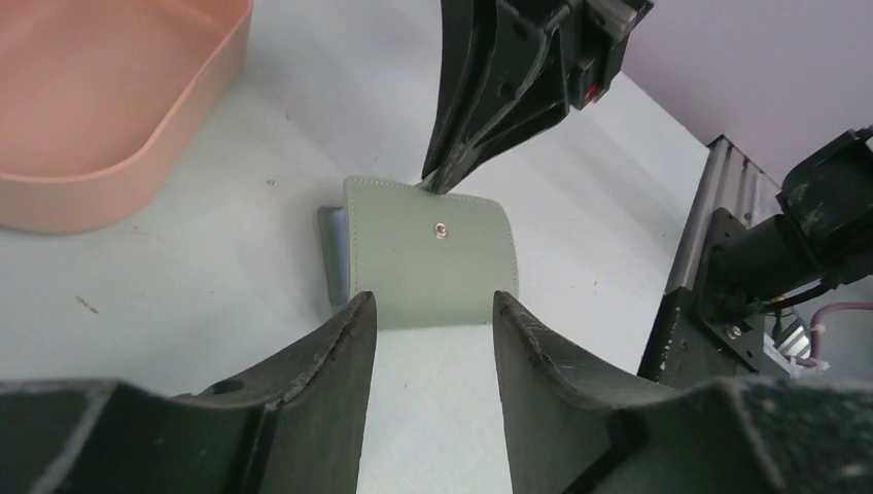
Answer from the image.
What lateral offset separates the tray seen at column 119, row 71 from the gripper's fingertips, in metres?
left 0.172
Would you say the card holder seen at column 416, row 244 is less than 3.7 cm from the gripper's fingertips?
No.
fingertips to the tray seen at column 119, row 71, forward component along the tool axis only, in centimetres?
14.6
